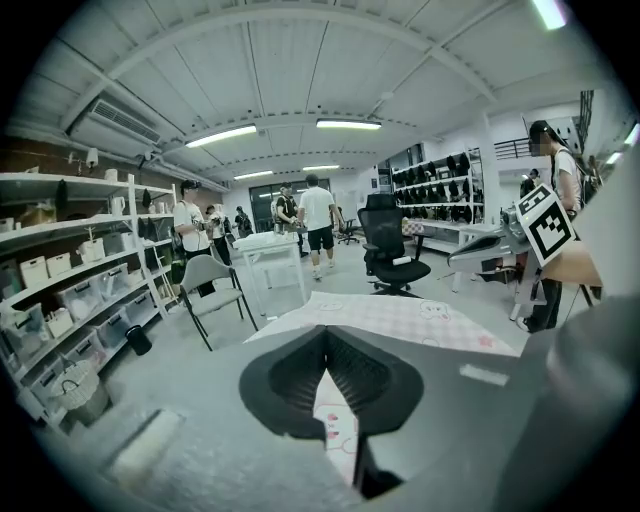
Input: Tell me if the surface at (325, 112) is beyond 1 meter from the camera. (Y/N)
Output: Y
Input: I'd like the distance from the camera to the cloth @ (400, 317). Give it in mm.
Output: 350 millimeters
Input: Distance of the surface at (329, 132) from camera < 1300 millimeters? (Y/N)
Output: N
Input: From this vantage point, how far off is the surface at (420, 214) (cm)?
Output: 293.0 centimeters
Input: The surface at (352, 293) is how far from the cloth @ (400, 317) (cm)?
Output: 160.6 centimeters
